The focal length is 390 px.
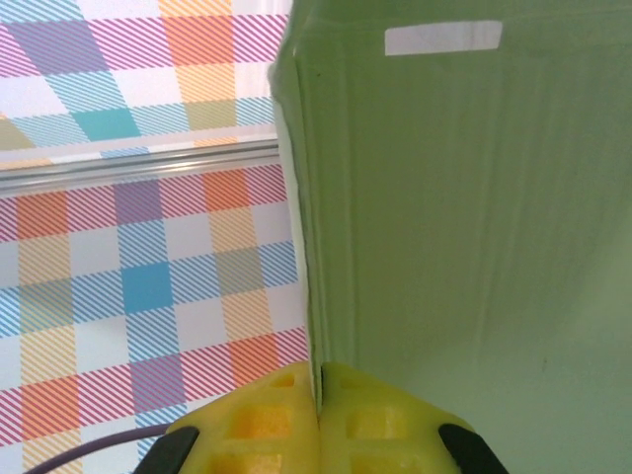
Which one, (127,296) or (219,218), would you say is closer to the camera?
(127,296)

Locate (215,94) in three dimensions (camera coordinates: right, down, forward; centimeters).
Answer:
(-15.9, -24.0, 64.3)

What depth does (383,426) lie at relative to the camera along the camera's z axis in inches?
2.83

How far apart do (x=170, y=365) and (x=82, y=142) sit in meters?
0.433

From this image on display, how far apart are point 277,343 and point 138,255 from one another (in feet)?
1.040

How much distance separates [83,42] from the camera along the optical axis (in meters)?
0.492

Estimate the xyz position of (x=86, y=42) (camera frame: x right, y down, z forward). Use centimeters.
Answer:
(-28.9, -25.1, 49.3)

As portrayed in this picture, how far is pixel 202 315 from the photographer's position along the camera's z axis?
2.402 feet

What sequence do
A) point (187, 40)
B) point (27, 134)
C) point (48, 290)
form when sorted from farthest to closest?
point (48, 290)
point (27, 134)
point (187, 40)

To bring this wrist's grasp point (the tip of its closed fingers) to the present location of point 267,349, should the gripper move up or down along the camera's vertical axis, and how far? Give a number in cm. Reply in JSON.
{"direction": "down", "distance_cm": 17.4}

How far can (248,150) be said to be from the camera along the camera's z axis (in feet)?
2.684

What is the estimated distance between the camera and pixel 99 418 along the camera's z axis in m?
0.659

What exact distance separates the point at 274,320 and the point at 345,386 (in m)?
0.687

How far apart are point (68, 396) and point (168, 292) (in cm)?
23.5

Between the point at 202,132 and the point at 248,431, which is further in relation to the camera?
the point at 202,132

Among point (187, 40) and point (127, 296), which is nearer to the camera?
point (187, 40)

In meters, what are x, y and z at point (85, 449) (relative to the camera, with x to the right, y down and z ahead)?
(-0.377, 0.353, 0.640)

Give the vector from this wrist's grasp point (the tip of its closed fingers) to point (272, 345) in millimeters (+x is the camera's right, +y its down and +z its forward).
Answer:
(-76, 167, 642)

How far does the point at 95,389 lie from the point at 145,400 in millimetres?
88

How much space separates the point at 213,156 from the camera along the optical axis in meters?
0.806

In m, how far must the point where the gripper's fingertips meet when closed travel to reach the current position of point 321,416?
0.026

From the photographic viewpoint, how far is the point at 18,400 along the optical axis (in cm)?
65.0

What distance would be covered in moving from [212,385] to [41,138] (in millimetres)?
523

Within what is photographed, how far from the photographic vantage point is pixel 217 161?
0.812 m

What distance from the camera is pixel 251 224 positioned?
796 millimetres

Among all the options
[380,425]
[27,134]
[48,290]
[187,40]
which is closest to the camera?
[380,425]

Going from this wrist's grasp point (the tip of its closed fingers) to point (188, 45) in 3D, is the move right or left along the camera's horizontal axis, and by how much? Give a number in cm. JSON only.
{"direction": "left", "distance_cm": 17.2}
